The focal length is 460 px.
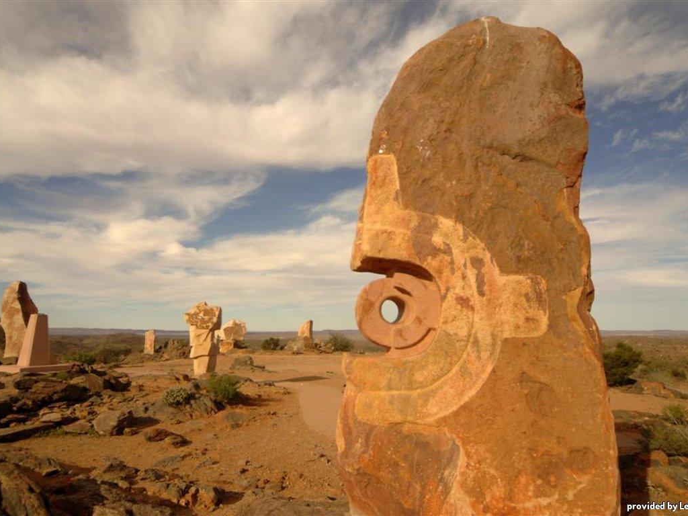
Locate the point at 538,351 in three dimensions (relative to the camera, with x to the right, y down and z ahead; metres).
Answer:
(1.13, 0.54, 2.67)

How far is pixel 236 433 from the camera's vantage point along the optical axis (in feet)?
25.0

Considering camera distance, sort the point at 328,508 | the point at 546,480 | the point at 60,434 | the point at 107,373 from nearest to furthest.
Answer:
the point at 546,480, the point at 328,508, the point at 60,434, the point at 107,373

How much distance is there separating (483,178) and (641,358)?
15.3 m

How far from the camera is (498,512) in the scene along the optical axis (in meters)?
2.52

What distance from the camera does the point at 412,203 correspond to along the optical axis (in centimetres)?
292

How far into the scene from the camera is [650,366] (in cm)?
1785

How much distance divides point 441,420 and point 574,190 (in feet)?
5.56

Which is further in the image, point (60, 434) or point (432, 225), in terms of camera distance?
point (60, 434)

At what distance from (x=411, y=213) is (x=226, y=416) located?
22.8ft

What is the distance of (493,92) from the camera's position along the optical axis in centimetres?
300

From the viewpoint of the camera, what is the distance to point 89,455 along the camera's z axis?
632 centimetres

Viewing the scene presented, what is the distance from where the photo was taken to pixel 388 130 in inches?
121

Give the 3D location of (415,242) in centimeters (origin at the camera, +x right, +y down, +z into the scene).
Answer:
(45, -10, 286)

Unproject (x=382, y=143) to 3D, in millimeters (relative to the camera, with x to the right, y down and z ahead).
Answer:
(261, -772, 3074)

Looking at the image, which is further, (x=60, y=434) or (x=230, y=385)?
(x=230, y=385)

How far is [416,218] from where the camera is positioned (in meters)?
2.90

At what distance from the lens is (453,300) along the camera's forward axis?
9.15 ft

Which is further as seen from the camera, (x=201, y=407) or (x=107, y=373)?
(x=107, y=373)

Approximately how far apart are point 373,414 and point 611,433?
52.6 inches

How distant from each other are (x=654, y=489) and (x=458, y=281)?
11.7 ft

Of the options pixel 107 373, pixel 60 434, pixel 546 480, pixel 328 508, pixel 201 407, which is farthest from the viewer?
pixel 107 373

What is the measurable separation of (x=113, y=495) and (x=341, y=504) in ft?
6.44
